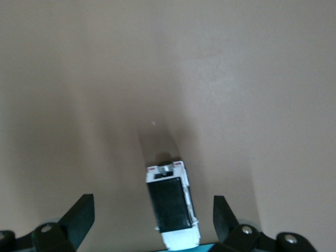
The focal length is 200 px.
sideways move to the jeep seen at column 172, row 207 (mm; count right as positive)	15
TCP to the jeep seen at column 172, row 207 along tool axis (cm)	7.5
